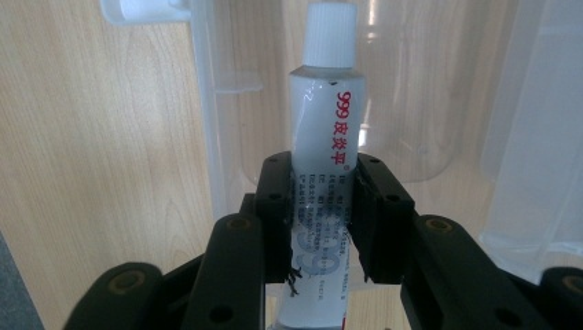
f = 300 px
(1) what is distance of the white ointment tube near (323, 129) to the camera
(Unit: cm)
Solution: Looks like 8.6 centimetres.
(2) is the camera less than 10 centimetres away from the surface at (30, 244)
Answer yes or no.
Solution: no
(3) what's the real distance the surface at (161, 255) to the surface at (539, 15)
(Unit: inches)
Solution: Somewhere around 13.5 inches.
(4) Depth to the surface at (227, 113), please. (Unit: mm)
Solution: Roughly 214 millimetres.
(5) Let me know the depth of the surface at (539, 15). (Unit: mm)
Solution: Estimated at 214 millimetres.
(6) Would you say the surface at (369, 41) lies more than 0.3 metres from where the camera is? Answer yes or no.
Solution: no
